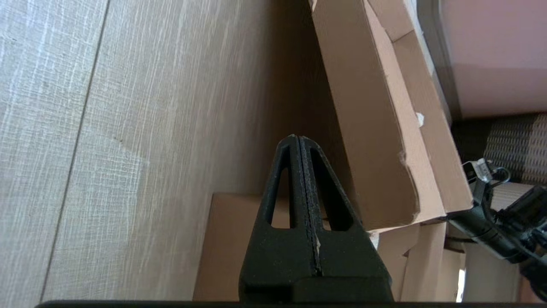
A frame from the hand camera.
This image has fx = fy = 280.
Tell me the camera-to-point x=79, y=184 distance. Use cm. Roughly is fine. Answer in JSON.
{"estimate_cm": 17}
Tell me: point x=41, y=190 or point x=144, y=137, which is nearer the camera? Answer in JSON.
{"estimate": "point x=41, y=190"}
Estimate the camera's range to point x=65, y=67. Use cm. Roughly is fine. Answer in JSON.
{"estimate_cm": 16}
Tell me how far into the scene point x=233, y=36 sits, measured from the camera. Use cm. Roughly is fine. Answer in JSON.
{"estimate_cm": 26}
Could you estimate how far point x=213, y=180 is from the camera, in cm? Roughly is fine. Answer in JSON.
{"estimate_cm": 24}
